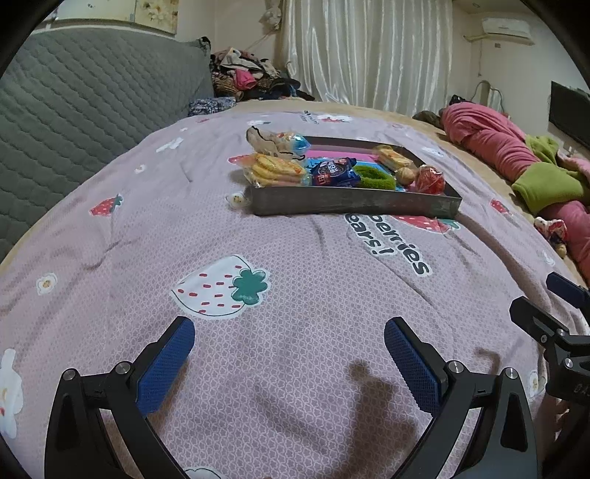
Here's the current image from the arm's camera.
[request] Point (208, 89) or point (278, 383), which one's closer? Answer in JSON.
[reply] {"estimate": "point (278, 383)"}
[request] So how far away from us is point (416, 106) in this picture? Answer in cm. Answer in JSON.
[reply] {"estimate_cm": 213.0}
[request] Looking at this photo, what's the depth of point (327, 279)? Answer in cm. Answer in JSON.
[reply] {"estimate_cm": 18.0}
